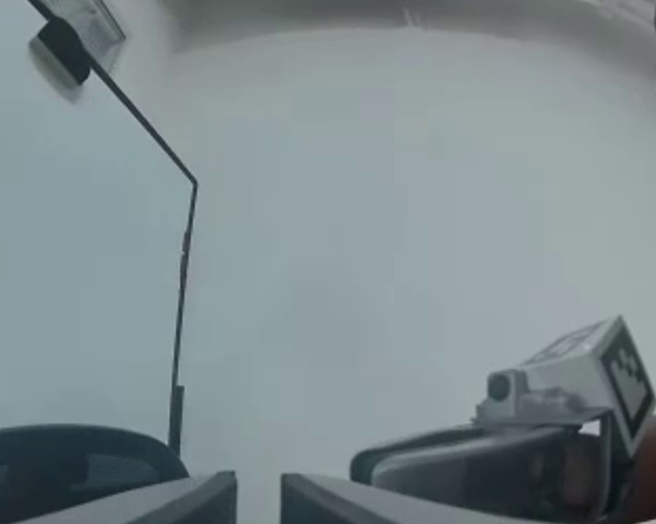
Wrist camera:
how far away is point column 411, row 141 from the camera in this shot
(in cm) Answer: approximately 109.1 cm
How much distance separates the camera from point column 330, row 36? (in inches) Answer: approximately 51.9 in
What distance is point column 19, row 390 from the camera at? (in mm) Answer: approximately 271 mm
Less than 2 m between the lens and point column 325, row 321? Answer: yes
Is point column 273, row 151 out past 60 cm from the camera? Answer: yes
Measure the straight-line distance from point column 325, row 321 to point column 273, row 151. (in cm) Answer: approximately 61.5 cm
